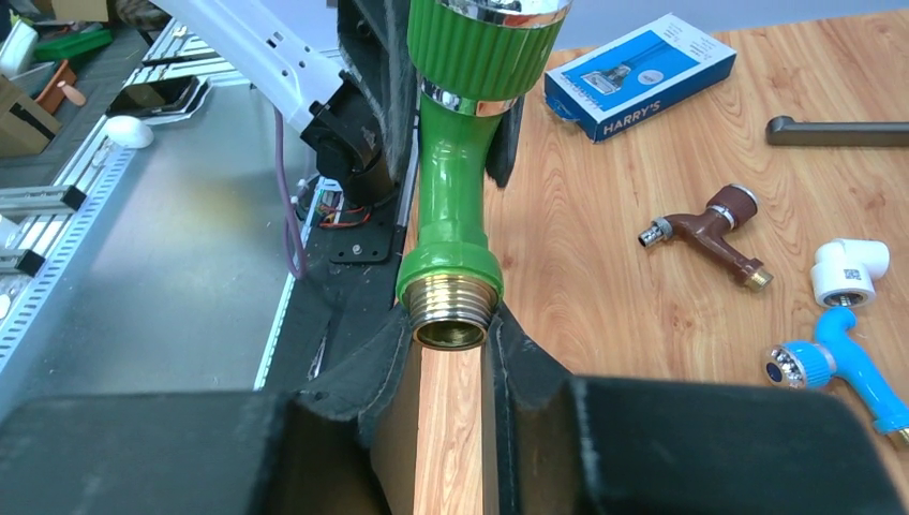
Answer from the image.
Query: How far and in which direction is the white elbow fitting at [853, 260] from the gripper's fingertips? Give it as x, y, z in cm using camera axes x right, y down, z forward.
Result: (33.6, -1.4, 22.2)
